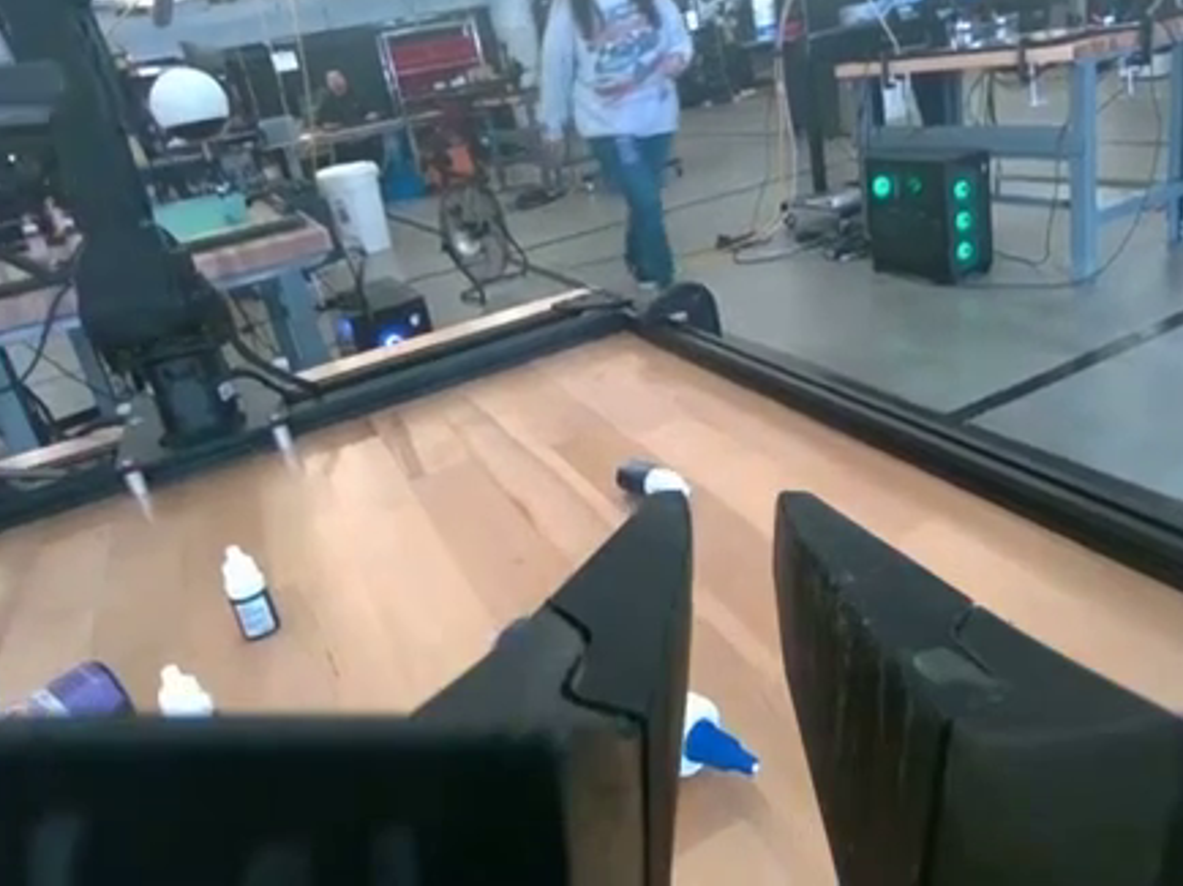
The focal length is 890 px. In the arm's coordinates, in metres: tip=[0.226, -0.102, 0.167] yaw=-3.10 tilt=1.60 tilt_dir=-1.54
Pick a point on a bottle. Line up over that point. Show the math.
Bottle: pixel (243, 582)
Spot straight below the gripper: below the picture
Offset right in the picture ~ -0.246 m
Offset up in the picture ~ 0.295 m
Picture right, in the arm's axes = (cos(yaw), sin(yaw)) = (cos(-3.10), sin(-3.10)) = (-0.999, -0.042)
Picture up, in the arm's axes = (-sin(yaw), cos(yaw)) = (0.042, -0.999)
Move = offset right * picture right + offset up * picture up = -0.246 * (-0.999, -0.042) + 0.295 * (0.042, -0.999) = (0.258, -0.284) m
Target = tip + move = (0.226, -0.102) + (0.258, -0.284) = (0.484, -0.386) m
Length of the move = sqrt(0.258**2 + (-0.284)**2) = 0.384 m
Lined up before the move (within 0.02 m)? 0.384 >= 0.02, so no
